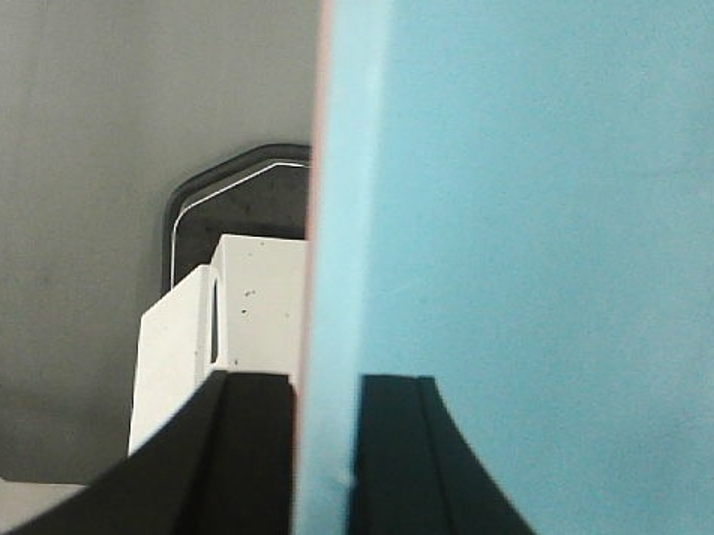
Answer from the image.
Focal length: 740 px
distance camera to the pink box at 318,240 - 9.0 centimeters
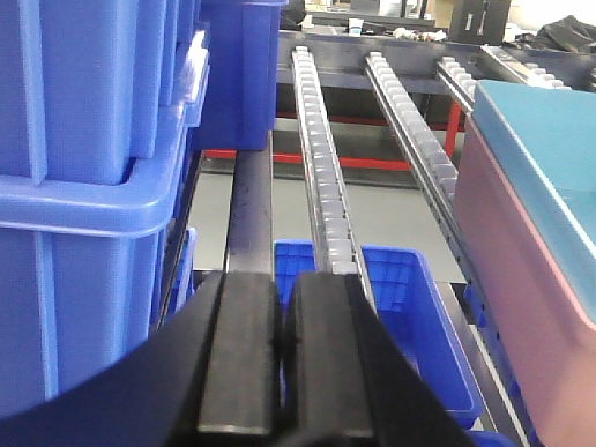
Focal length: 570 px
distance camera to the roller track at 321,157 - 67.6 centimeters
